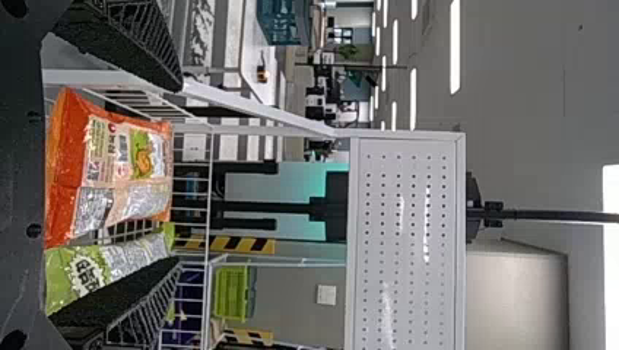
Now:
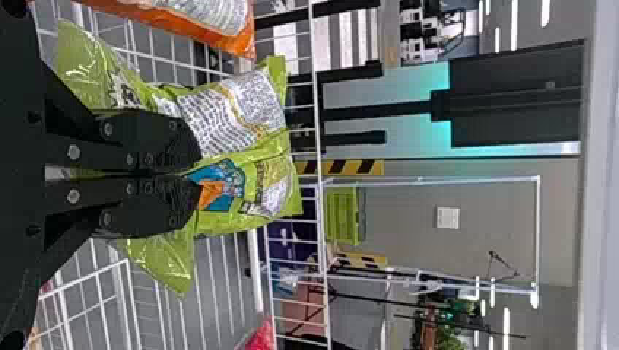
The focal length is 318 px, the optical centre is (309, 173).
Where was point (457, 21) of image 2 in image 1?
[353, 109]
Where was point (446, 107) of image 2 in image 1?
[321, 211]
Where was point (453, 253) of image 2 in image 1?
[329, 327]
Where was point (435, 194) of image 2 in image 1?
[317, 273]
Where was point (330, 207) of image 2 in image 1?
[221, 284]
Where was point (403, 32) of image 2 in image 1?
[308, 113]
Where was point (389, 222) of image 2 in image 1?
[276, 298]
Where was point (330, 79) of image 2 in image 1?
[234, 170]
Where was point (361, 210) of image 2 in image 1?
[250, 288]
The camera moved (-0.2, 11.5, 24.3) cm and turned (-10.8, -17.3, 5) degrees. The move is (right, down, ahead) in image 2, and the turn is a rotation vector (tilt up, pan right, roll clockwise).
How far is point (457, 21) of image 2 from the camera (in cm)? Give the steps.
In image 1: (353, 109)
Lens distortion: small
With the camera's turn undone = (353, 109) rotated by (10.8, 17.3, -5) degrees = (455, 24)
Shift in y = 24 - 21 = 3 px, too small to triangulate
Depth by eye: about 850.4 cm
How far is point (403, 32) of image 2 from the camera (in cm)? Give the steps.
In image 1: (308, 113)
Lens distortion: small
With the camera's turn undone = (308, 113) rotated by (10.8, 17.3, -5) degrees = (401, 39)
Shift in y = 39 - 32 = 7 px, too small to triangulate
Depth by eye: about 815.4 cm
